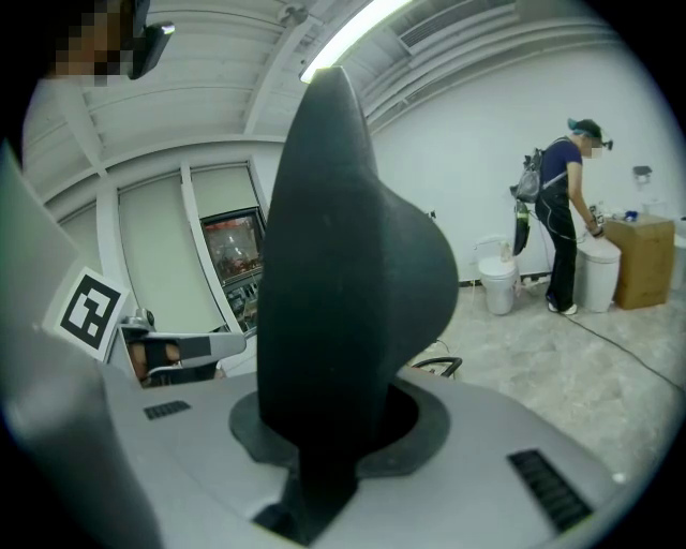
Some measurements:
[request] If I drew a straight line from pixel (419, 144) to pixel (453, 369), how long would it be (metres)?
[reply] 2.33 meters.
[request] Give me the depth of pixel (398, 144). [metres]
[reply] 1.73 meters.
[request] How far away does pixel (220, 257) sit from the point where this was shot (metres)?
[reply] 1.51 meters.
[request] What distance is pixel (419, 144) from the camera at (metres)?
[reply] 1.57 meters.
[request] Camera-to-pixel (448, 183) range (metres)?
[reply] 1.57 meters.
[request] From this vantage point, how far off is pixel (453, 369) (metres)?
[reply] 0.67 meters.
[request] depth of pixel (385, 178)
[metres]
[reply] 2.05 meters.
